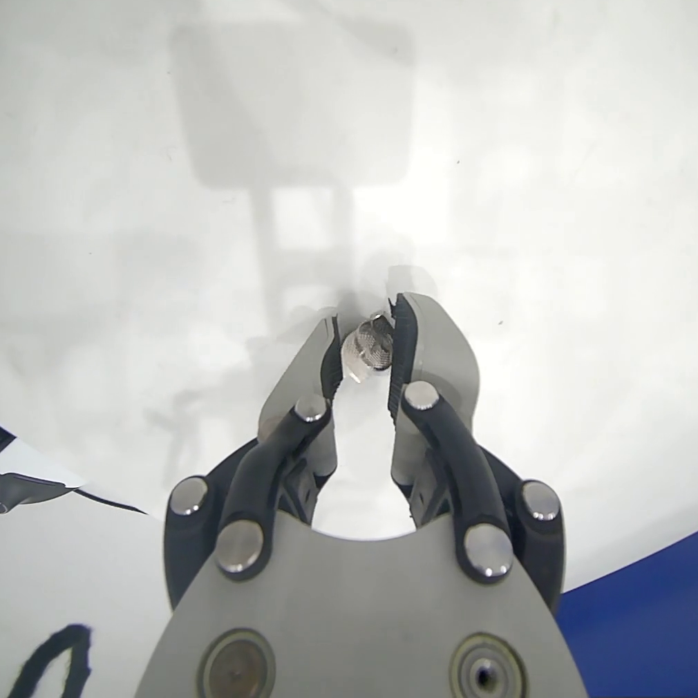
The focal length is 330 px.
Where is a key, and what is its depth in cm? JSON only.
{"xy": [366, 354], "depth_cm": 11.9}
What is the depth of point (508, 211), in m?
0.118
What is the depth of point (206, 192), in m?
0.108
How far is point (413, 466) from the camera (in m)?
0.084
